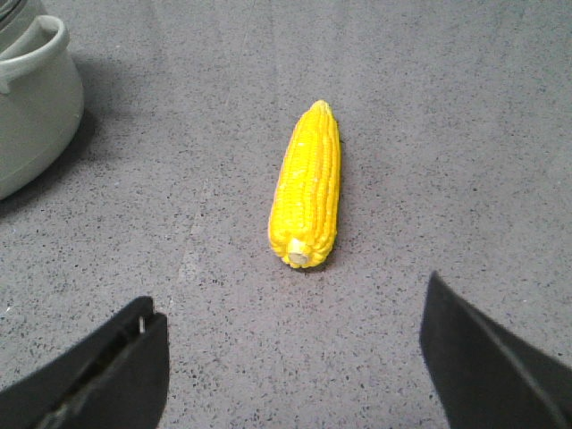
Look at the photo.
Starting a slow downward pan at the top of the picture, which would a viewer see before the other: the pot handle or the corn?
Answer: the pot handle
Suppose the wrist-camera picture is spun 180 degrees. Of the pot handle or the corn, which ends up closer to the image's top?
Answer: the corn
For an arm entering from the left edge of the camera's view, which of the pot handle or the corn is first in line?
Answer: the pot handle
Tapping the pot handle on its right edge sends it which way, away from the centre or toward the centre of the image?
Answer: away from the centre
